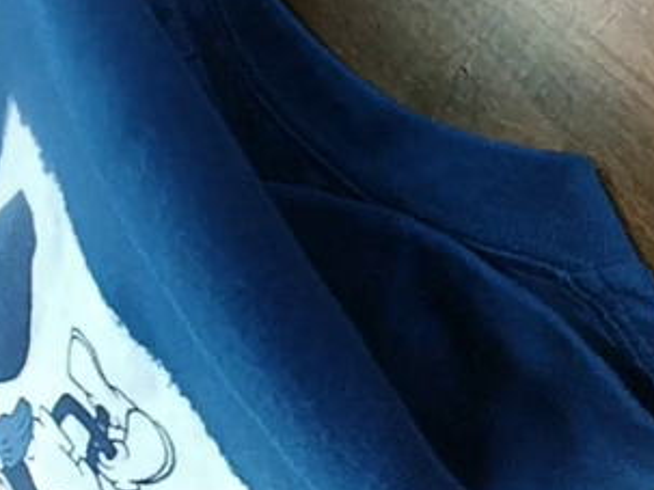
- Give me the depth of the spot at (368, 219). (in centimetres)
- 16.4 centimetres.
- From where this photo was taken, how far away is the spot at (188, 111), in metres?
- 0.150 metres.
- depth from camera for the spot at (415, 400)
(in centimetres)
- 15.0 centimetres.
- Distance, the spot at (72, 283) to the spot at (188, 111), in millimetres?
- 91 millimetres.
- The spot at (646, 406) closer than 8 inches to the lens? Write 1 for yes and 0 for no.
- 1
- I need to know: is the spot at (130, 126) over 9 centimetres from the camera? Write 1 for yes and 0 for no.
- 1
